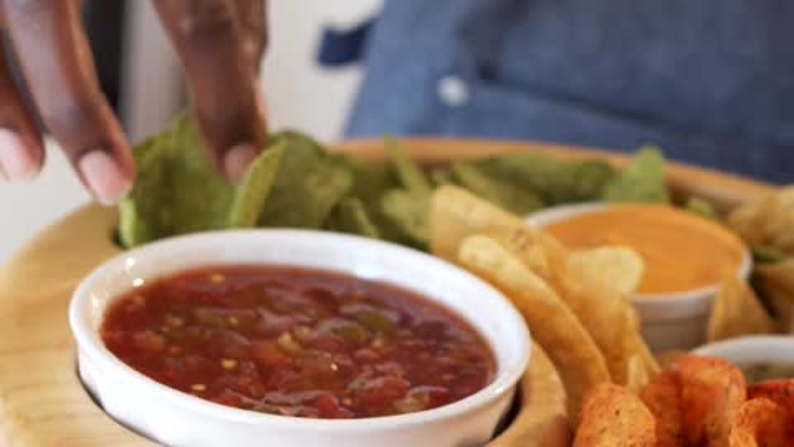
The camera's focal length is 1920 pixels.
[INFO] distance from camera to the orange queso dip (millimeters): 638
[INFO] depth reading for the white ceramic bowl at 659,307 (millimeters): 601
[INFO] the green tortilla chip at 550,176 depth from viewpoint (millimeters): 688
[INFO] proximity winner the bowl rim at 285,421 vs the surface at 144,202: bowl rim at 285,421
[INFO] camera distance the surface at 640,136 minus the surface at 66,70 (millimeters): 401
